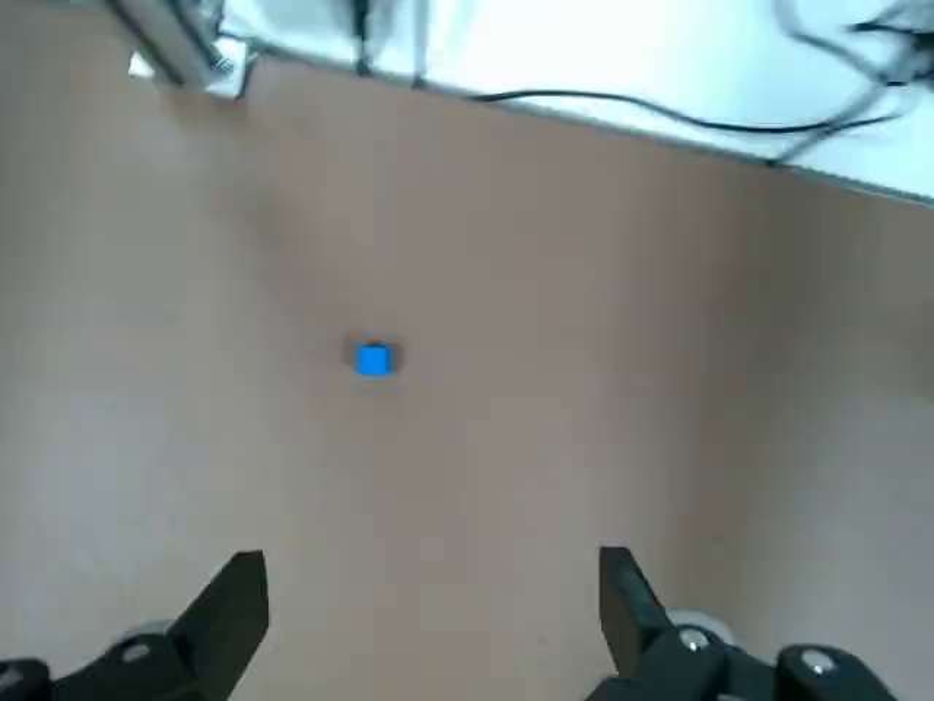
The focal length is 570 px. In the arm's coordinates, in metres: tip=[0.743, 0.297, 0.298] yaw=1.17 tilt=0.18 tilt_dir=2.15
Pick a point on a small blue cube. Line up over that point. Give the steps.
Small blue cube: pixel (374, 357)
Spot straight below the gripper: (422, 436)
Offset right in the picture: about -0.036 m
Offset up in the picture: about 0.062 m
Picture right, in the arm's axes = (cos(yaw), sin(yaw)) = (cos(1.17), sin(1.17)) = (0.390, 0.921)
Picture up, in the arm's axes = (-sin(yaw), cos(yaw)) = (-0.921, 0.390)
Move = offset right * picture right + offset up * picture up = -0.036 * (0.390, 0.921) + 0.062 * (-0.921, 0.390) = (-0.071, -0.009) m
Goal = tip + move = (0.743, 0.297) + (-0.071, -0.009) = (0.672, 0.288) m
Distance to move = sqrt((-0.071)^2 + (-0.009)^2) = 0.072 m
Already lined up (within 0.02 m)? 0.072 >= 0.02, so no
